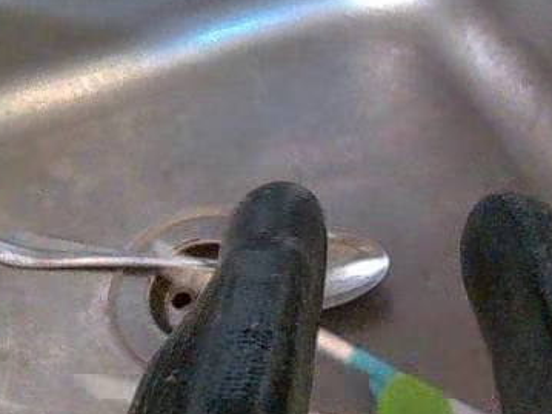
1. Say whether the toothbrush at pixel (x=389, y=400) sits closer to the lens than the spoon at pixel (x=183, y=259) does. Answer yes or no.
yes
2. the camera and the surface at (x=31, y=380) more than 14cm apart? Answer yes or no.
yes
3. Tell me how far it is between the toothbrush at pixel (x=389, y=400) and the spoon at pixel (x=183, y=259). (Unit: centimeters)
11.2cm
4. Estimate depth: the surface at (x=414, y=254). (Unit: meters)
0.283m
